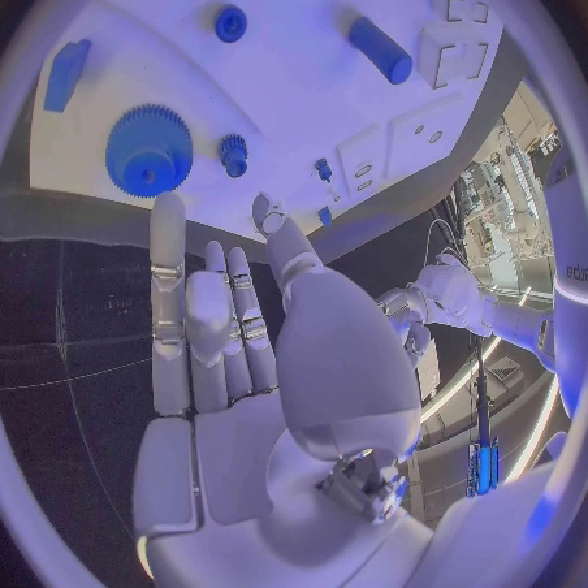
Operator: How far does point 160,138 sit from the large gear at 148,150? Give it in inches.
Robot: 0.4 in
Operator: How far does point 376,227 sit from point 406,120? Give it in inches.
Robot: 16.3 in
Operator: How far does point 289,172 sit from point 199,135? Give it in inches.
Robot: 4.1 in
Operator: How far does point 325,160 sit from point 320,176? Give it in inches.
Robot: 0.6 in
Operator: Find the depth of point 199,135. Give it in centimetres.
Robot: 9.4 cm
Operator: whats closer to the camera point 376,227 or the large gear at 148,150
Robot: The large gear at 148,150
